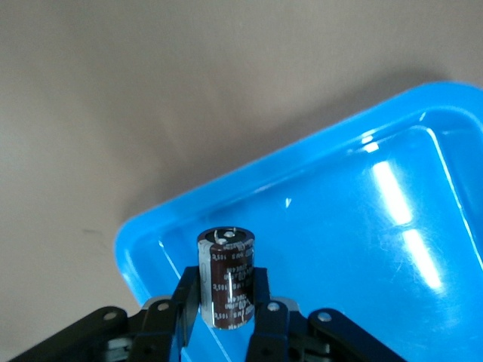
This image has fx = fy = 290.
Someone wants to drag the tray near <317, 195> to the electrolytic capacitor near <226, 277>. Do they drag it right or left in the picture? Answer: left
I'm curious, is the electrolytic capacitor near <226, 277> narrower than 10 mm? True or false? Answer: false
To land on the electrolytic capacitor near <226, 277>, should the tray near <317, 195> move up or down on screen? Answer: down
